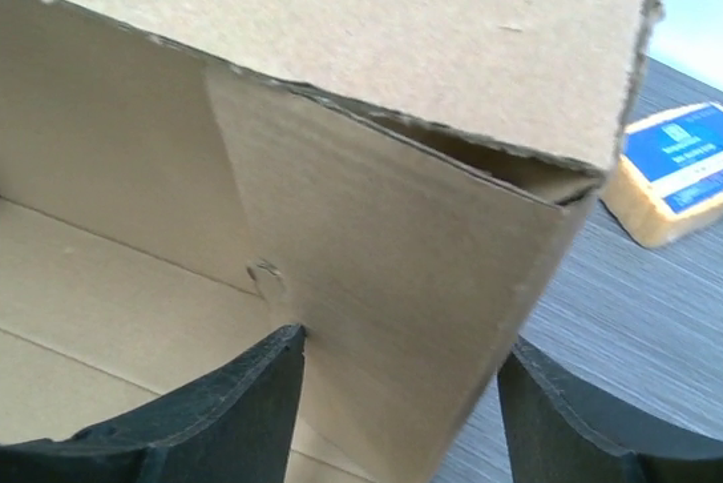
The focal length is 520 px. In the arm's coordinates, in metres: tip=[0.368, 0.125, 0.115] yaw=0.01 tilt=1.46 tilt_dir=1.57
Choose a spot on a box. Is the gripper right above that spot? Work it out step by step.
Box: at (366, 153)
Spot straight below the gripper: (397, 341)
Gap right in the image: about -0.016 m
Gap up in the image: about -0.006 m (measured parallel to the ground, though from here the point appears above the landing spot)
Image right, in the arm's axes = (cos(yaw), sin(yaw)) = (cos(0.01), sin(0.01)) = (1.000, 0.010)
Image up, in the arm's axes = (-sin(yaw), cos(yaw)) = (-0.010, 1.000)
Move = gap right * image right + gap up * image up = -0.016 * (1.000, 0.010) + (-0.006) * (-0.010, 1.000) = (-0.016, -0.006) m
Goal = tip + move = (0.368, 0.125) + (-0.016, -0.006) = (0.352, 0.119) m
Length of the move = sqrt((-0.016)^2 + (-0.006)^2) = 0.017 m
Lined up (within 0.02 m)? 0.017 < 0.02, so yes
